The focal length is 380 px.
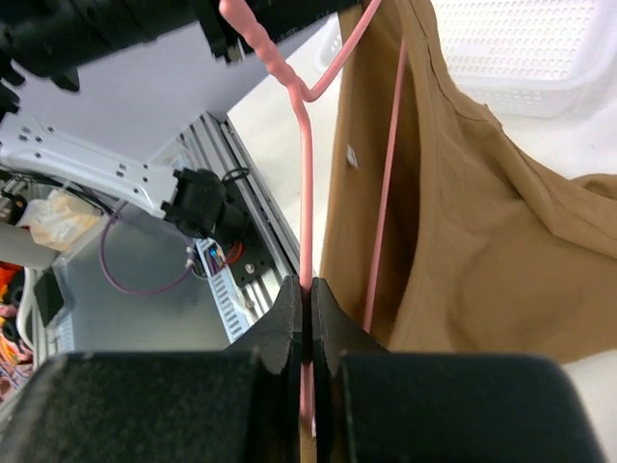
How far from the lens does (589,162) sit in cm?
41.4

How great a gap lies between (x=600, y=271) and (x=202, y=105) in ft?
2.37

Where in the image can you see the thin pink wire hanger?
(305, 193)

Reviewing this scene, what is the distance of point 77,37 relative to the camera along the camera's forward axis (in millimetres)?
211

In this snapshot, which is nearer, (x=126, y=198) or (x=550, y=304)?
(x=550, y=304)

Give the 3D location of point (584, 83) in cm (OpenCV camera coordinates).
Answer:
(25.3, -14.1, 34.7)

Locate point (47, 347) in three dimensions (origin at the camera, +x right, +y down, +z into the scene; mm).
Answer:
(-540, 229, 762)

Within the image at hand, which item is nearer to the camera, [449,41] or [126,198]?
[126,198]

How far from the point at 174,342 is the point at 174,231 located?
208 millimetres

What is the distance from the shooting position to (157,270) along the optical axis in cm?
68.7

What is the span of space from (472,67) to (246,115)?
1.327 feet

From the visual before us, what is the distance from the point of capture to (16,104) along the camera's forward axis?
0.43 meters

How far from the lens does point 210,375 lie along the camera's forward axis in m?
0.03

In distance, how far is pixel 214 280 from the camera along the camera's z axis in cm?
61.3

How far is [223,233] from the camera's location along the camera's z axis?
22.55 inches

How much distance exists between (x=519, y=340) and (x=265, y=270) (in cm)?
34.2

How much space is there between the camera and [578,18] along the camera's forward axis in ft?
1.56

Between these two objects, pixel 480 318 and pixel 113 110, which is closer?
pixel 480 318
